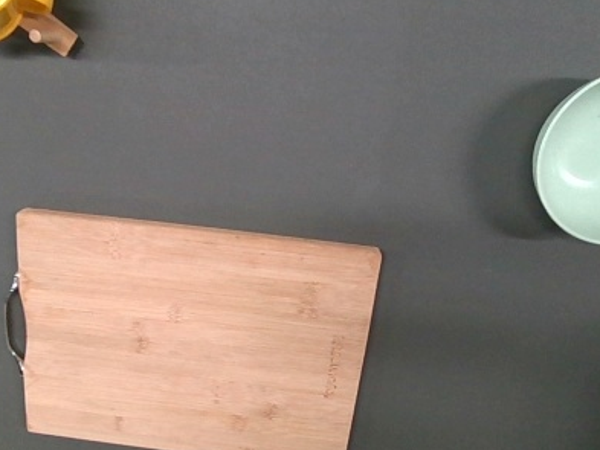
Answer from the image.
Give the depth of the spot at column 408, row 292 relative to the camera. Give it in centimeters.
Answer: Looks like 55.5 cm.
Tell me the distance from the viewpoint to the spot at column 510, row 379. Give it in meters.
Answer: That's 0.578 m.
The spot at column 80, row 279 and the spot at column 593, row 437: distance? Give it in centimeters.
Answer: 52.6 cm
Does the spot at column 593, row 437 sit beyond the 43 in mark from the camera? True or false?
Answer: false
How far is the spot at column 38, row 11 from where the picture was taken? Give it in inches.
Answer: That's 17.5 in.
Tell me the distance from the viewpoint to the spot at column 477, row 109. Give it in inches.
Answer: That's 20.2 in.
